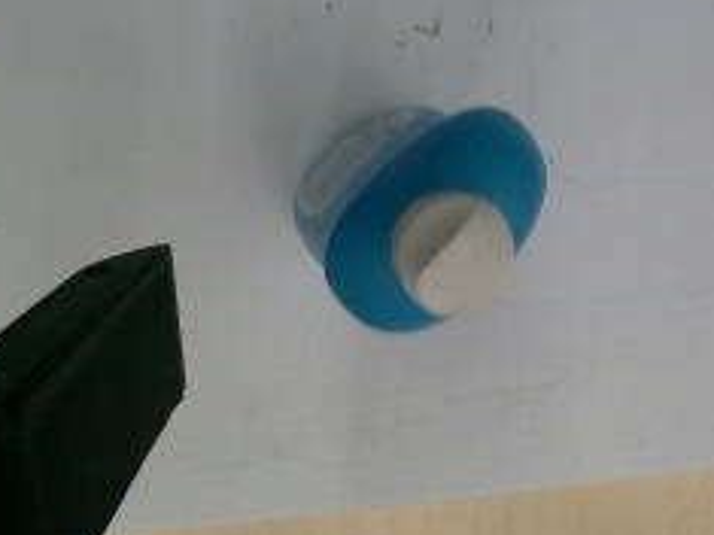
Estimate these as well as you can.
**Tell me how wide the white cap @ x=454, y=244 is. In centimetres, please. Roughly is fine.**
3 centimetres

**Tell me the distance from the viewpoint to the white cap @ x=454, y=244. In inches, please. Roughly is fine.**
7 inches

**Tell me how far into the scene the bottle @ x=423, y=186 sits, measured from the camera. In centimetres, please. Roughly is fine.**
19 centimetres

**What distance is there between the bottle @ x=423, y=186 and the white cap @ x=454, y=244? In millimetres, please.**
25 millimetres

